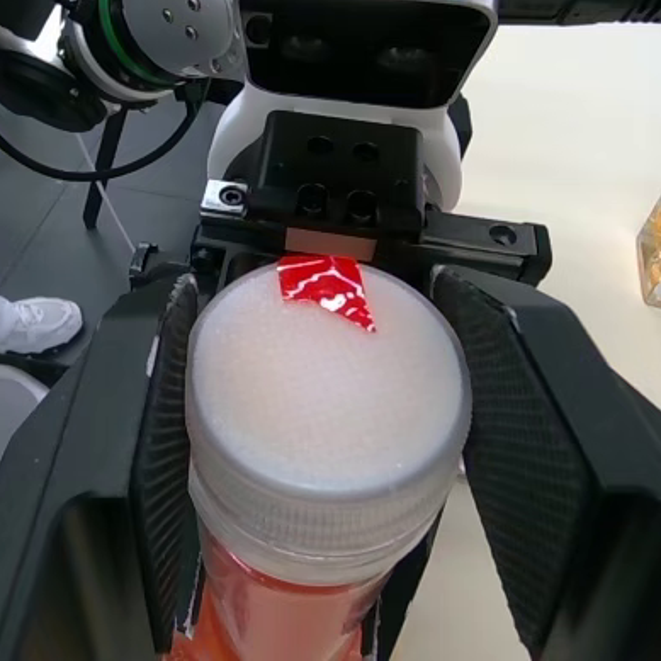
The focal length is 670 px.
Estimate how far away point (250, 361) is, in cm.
8.6
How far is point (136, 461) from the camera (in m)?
0.061
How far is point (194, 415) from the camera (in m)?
0.082
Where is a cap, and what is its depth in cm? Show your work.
Pixel: (327, 398)
Edges: (187, 425), (468, 425)
Span in the image = 468 - 187 = 281 px
Actual span ≈ 3.4 cm
Depth = focal length * actual span / span in the image = 670 * 3.4 / 281 = 8.1 cm
